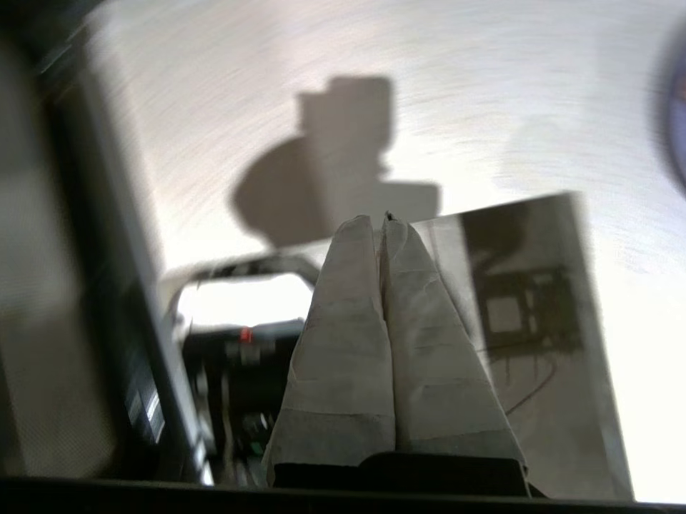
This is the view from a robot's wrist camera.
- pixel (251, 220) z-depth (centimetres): 34.7
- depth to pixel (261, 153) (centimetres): 34.4
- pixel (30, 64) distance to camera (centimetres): 34.7
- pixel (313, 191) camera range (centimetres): 34.4
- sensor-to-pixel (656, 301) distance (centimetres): 35.0
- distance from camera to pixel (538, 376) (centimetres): 35.7
